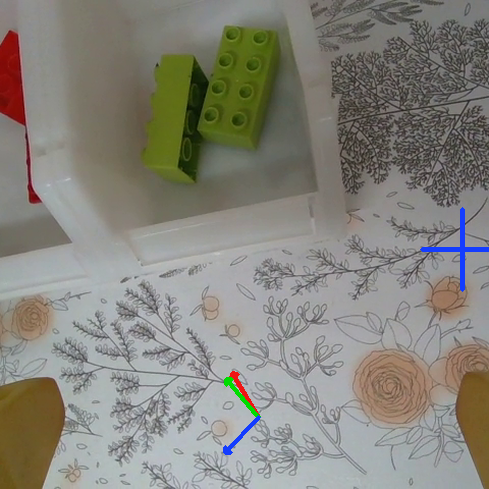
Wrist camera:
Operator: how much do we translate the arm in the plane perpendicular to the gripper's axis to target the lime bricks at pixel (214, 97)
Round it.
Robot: Left by 2 centimeters / up by 5 centimeters.
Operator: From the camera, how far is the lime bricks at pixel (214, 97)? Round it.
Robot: 22 centimeters.
